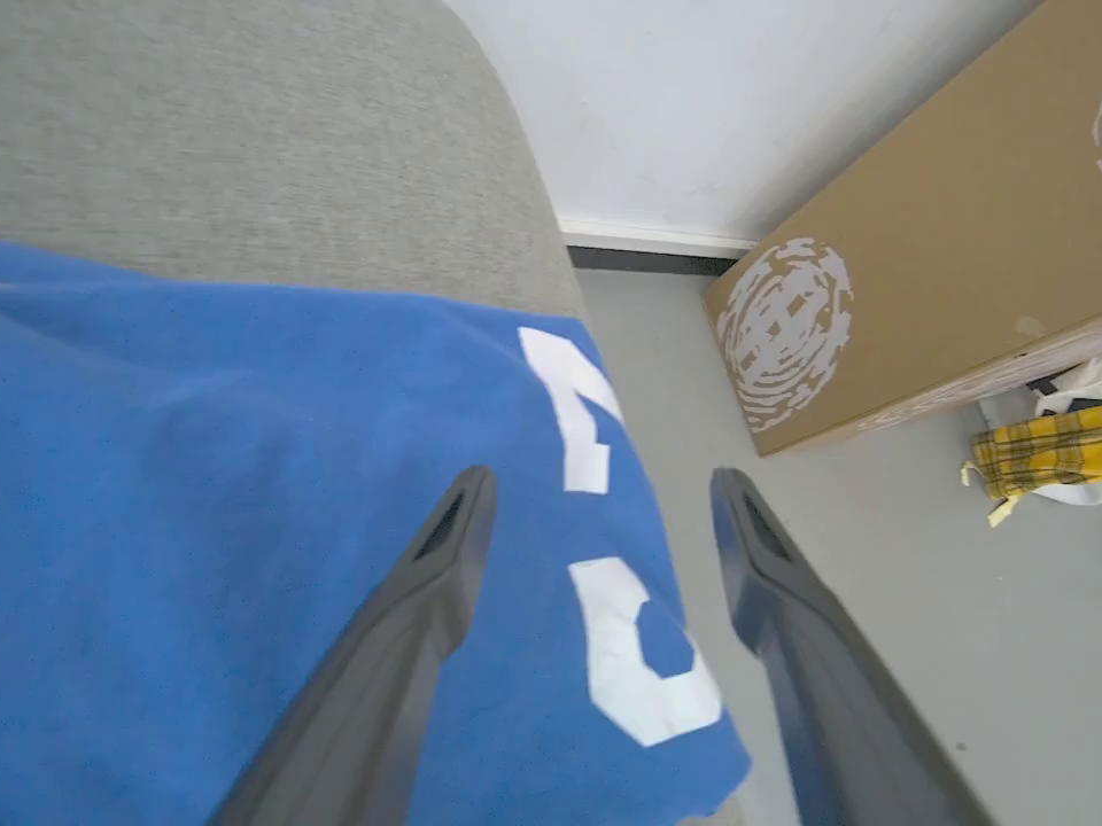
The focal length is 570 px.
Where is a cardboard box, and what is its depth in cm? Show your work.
Location: (1022, 218)
Opposite edges: (980, 56), (1095, 336)
Size in the image = sqrt((1095 - 980)^2 + (336 - 56)^2) = 303 px
True size: about 24.0 cm
Distance = focal length * true size / size in the image = 570 * 24.0 / 303 = 45.1 cm
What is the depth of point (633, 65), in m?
0.45
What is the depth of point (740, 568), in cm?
8.7
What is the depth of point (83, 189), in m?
0.15
